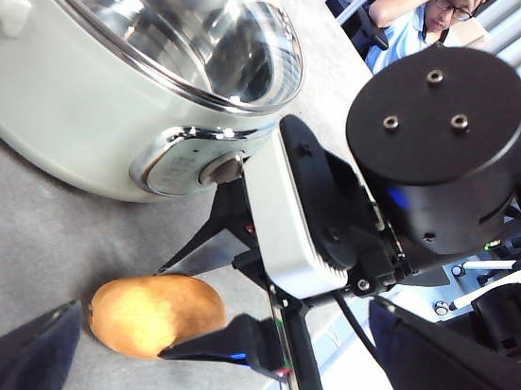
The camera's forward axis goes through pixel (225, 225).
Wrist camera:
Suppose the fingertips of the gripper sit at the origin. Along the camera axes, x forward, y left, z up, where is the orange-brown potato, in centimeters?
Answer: (12.2, 5.0, -2.6)
